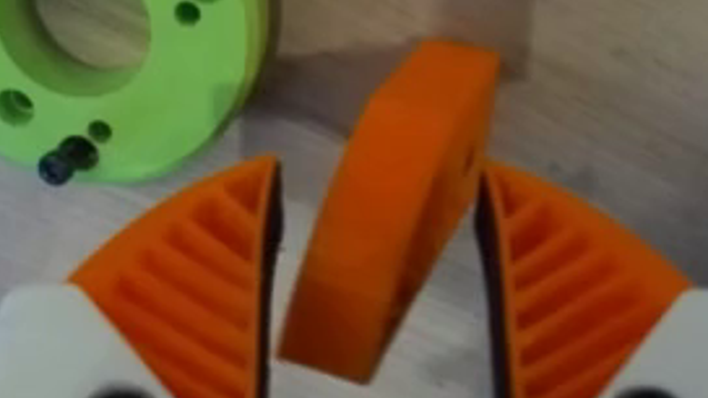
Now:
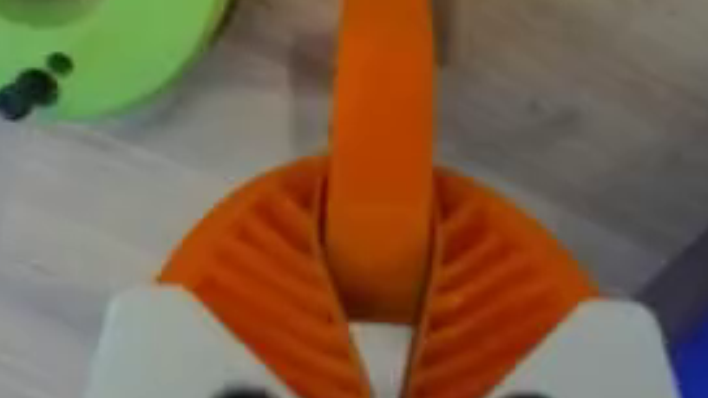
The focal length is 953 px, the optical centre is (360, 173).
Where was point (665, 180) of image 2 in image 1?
[684, 238]
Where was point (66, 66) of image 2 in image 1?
[105, 132]
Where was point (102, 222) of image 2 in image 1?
hidden
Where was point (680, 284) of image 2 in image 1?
hidden
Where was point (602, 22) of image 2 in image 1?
[617, 85]
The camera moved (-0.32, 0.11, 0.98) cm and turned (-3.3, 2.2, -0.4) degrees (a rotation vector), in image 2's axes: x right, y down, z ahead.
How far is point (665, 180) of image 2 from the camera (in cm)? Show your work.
Same point in image 1: (684, 238)
Lens distortion: small
Corrected for the turn = (684, 238) rotated by (3.3, -2.2, 0.4) degrees = (643, 185)
Shift in x = 643 - 665 = -22 px
Pixels from centre = 643 - 360 = 283 px
Depth = (focal length * move right - pixels from centre * move ahead) / shift = (953 * (-0.32) - 283 * 0.98) / (-22) = (-304.96 - 277.34) / (-22) = -582.3 / (-22) = 26.5 cm
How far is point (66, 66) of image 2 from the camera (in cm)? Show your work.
Same point in image 1: (105, 132)
Lens distortion: small
Corrected for the turn = (105, 132) rotated by (3.3, -2.2, 0.4) degrees = (65, 74)
Shift in y = 74 - 66 = 8 px, too small to triangulate
Estimated depth ~ 23.7 cm
